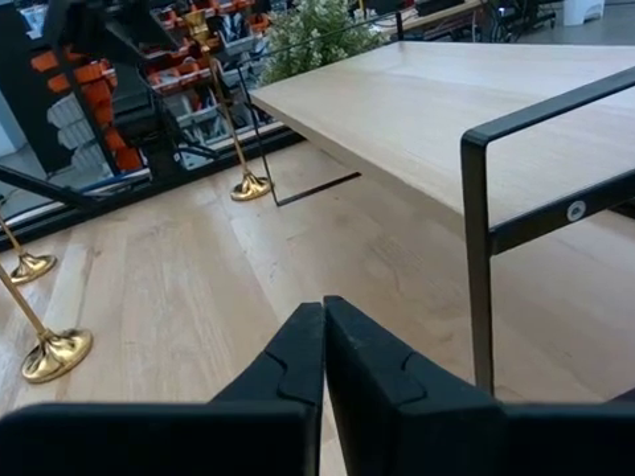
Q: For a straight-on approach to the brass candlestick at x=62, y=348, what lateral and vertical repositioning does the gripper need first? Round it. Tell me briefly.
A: I'd say 21 centimeters left and 17 centimeters down.
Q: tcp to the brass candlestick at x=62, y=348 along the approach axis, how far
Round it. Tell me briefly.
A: 23 centimeters or so.
